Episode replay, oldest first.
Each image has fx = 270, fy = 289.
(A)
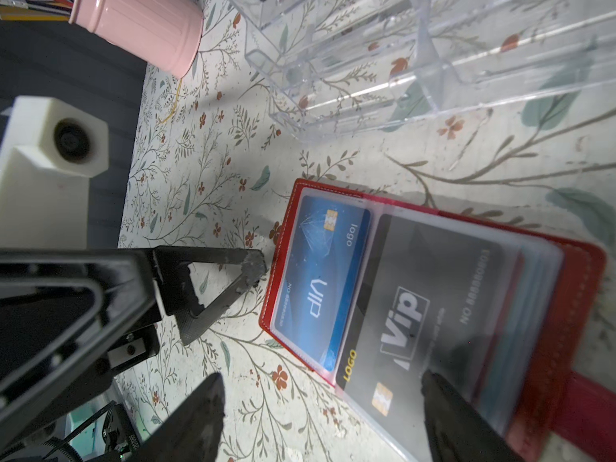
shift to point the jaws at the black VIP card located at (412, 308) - Right by 36mm / up by 10mm.
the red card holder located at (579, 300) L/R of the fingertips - Right.
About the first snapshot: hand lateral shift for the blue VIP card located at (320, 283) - Left by 5mm.
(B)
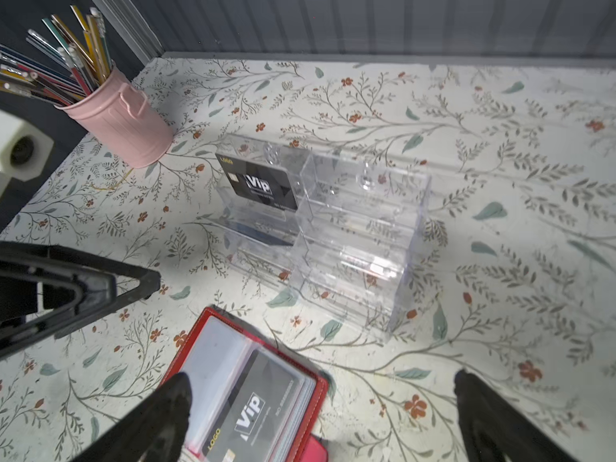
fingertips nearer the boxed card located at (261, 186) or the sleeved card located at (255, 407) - The sleeved card.
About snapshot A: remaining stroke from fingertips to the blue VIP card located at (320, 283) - 61mm.
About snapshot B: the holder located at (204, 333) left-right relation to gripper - Left.
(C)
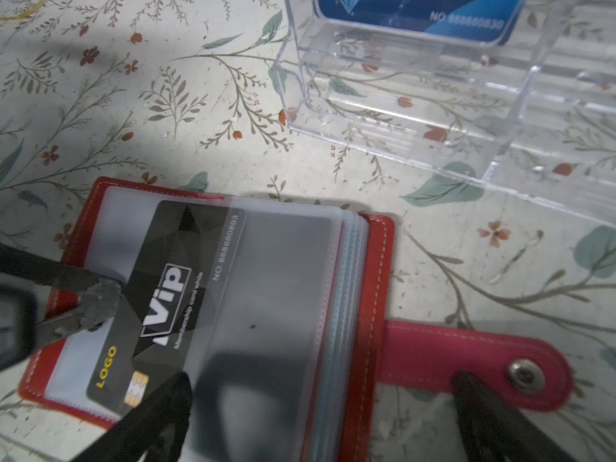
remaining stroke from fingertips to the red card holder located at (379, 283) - 27mm.
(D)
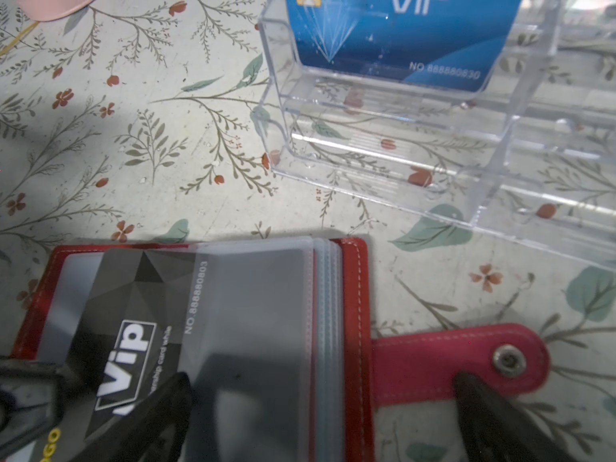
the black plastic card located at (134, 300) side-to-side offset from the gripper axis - Left by 78mm.
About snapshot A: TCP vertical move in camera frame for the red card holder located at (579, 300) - Up.
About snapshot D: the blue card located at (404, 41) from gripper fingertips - 123mm.
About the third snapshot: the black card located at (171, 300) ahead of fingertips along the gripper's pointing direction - 25mm.
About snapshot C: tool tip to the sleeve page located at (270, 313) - 33mm.
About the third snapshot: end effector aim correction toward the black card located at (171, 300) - Left by 65mm / up by 16mm.
